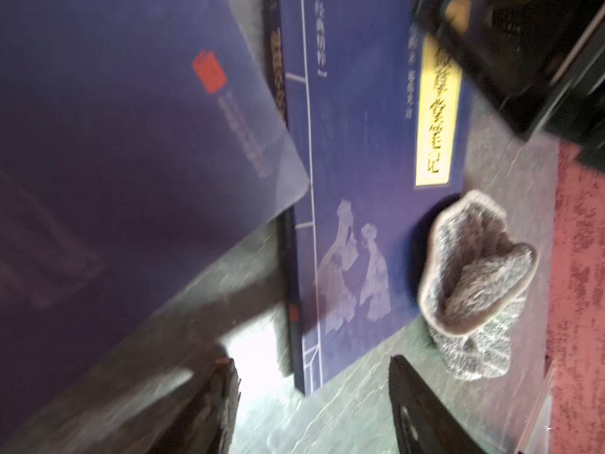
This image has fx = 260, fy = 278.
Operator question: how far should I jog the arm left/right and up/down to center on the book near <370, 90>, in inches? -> right 1.1, up 3.4
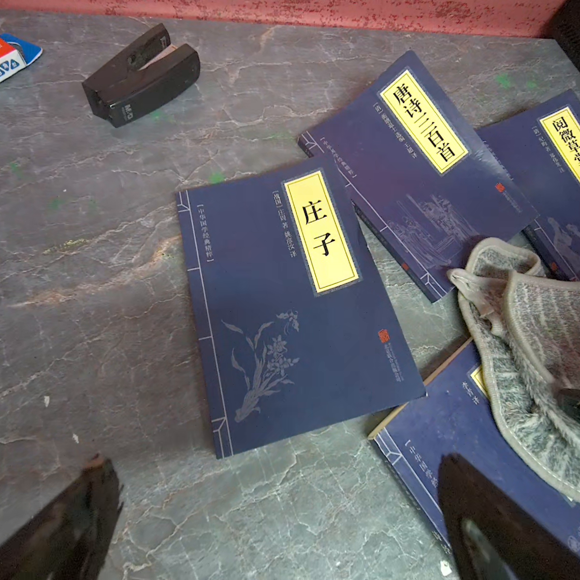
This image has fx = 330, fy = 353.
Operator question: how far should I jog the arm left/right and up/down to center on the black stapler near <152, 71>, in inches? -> left 4.3, up 4.6
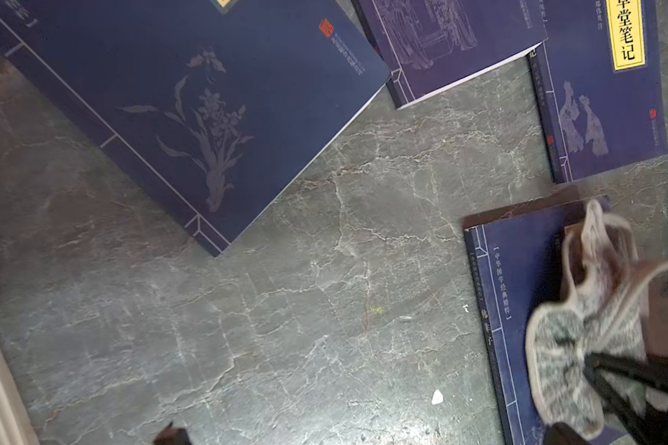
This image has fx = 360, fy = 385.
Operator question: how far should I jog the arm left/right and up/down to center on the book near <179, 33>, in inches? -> left 3.7, up 3.7
